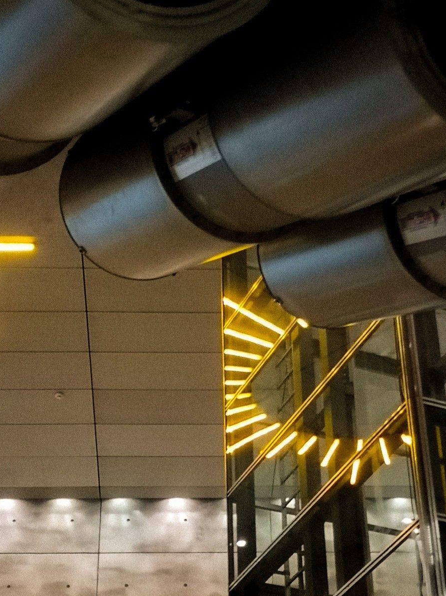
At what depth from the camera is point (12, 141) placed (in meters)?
2.74

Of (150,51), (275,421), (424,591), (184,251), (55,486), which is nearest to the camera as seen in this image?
(150,51)

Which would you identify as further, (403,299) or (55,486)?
(55,486)

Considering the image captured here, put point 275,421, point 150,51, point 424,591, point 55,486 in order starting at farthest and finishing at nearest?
point 55,486 → point 275,421 → point 424,591 → point 150,51

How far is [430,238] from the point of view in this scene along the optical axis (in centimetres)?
303

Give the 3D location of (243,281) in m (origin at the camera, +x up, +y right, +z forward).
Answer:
(0.15, 0.19, 8.72)

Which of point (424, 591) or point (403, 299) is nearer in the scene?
point (403, 299)

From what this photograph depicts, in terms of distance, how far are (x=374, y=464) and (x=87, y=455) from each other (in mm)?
4998

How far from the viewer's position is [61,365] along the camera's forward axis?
9.07 metres

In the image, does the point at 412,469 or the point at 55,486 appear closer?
the point at 412,469

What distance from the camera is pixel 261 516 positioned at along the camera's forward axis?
27.3 ft

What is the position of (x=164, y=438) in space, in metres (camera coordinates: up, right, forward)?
(-1.54, -0.65, 10.31)

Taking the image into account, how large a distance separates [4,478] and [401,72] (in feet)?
31.7

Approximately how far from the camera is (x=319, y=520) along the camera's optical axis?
23.2 ft

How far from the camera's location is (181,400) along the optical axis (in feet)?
31.7

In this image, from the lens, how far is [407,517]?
19.3ft

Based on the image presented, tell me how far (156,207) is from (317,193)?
0.63 metres

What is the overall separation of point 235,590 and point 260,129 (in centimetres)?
681

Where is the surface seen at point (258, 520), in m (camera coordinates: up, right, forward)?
(-2.00, 0.32, 8.39)

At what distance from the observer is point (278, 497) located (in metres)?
8.00

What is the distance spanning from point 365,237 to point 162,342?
574 cm

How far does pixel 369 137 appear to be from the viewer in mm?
2366

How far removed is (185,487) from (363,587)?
5421 millimetres
